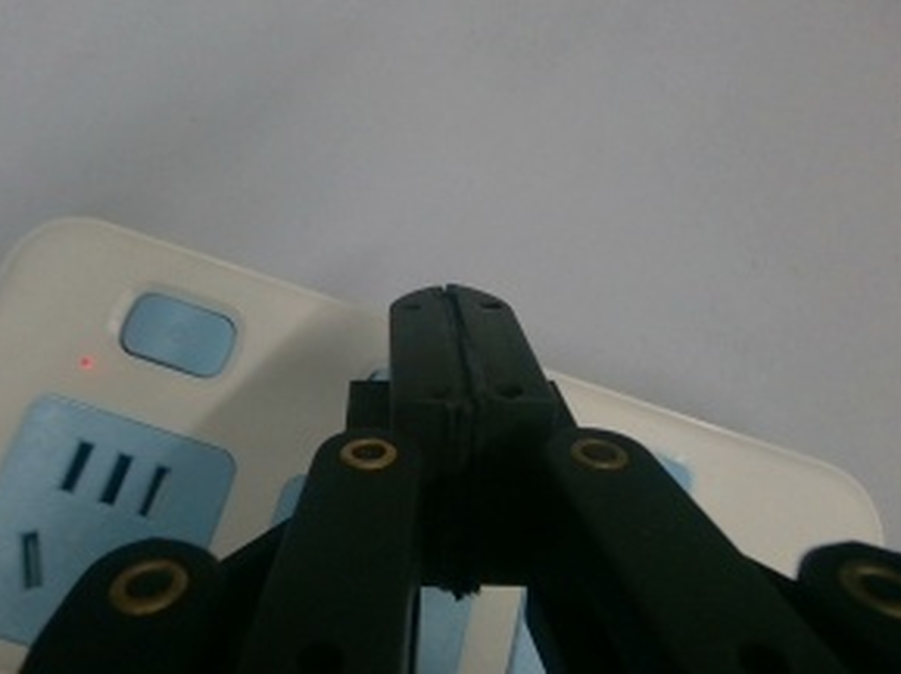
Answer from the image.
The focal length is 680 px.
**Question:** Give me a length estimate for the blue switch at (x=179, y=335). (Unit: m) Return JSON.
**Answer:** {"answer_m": 0.019}

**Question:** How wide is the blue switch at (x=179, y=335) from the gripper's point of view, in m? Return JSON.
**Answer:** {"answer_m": 0.012}

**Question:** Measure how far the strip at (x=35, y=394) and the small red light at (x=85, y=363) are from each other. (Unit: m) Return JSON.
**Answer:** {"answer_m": 0.009}

